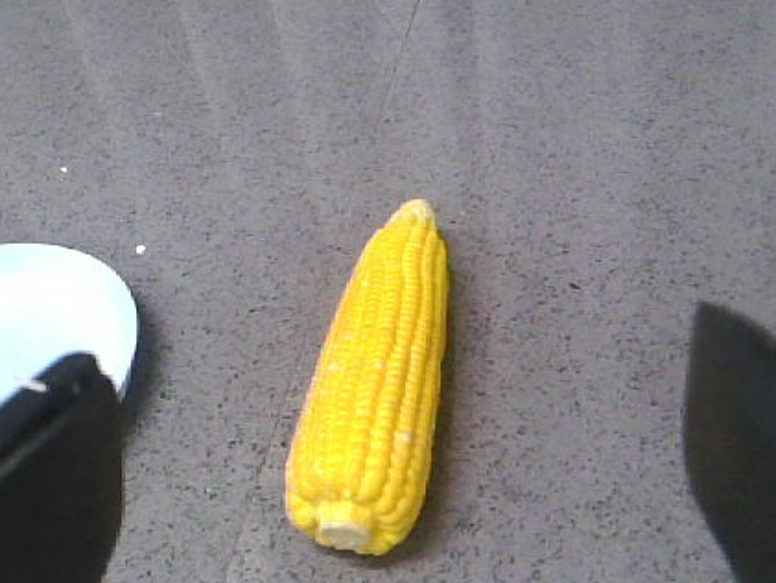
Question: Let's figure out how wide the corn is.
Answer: 0.047 m

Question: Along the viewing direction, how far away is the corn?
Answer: 0.310 m

